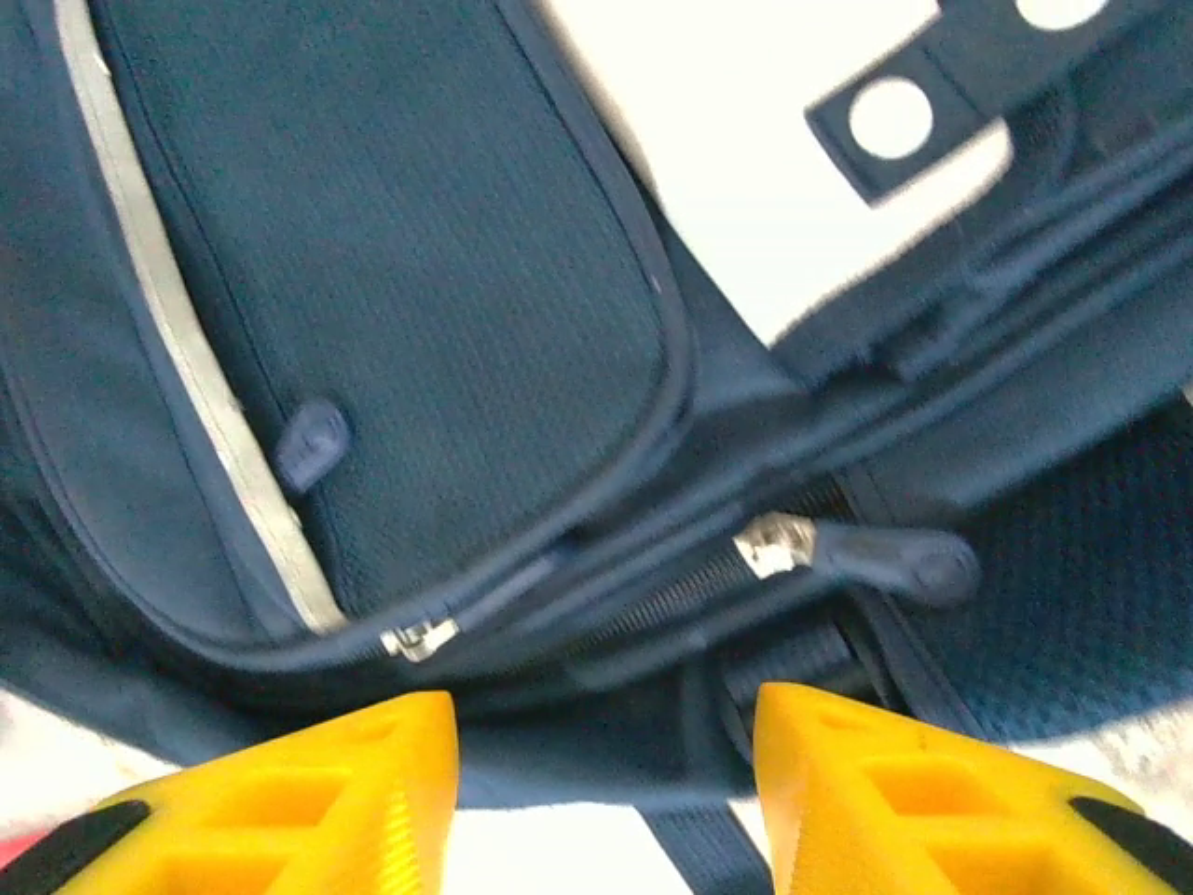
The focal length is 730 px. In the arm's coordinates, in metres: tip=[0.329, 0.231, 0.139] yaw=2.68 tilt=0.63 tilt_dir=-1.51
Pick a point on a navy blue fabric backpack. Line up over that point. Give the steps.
Navy blue fabric backpack: at (386, 405)
Spot straight below the gripper: (706, 642)
Error right in the picture ≈ -0.064 m
Error up in the picture ≈ 0.051 m
Picture right, in the arm's axes = (cos(yaw), sin(yaw)) = (cos(2.68), sin(2.68)) = (-0.895, 0.445)
Picture up, in the arm's axes = (-sin(yaw), cos(yaw)) = (-0.445, -0.895)
Move = error right × picture right + error up × picture up = -0.064 × (-0.895, 0.445) + 0.051 × (-0.445, -0.895) = (0.035, -0.074) m
Goal = tip + move = (0.329, 0.231) + (0.035, -0.074) = (0.364, 0.157) m
Length of the move = √(0.035² + (-0.074)²) = 0.082 m
Lined up to begin with (within 0.02 m)? 0.082 ≥ 0.02, so no
